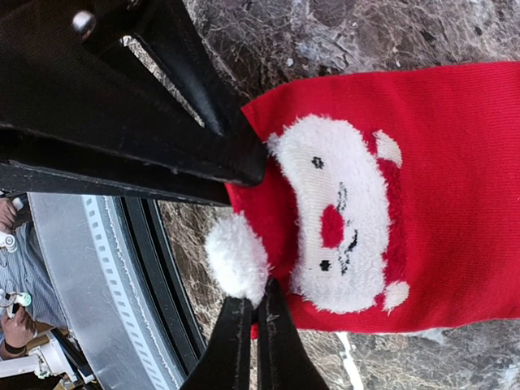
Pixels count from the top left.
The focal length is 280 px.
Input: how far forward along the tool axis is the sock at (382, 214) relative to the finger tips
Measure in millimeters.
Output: 12 mm
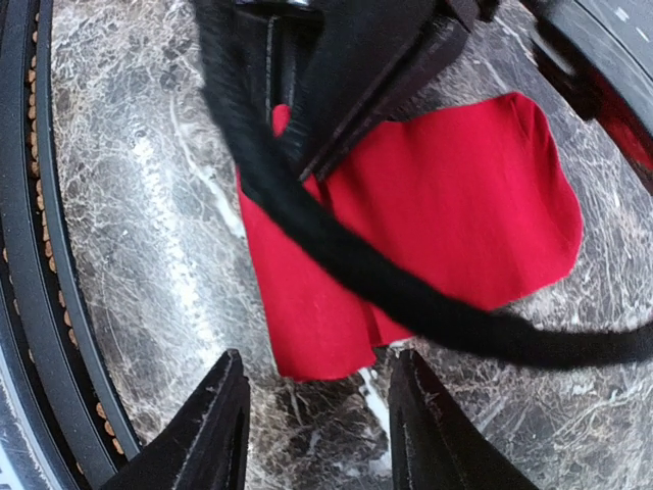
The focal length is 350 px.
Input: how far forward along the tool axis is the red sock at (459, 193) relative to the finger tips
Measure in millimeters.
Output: 68 mm
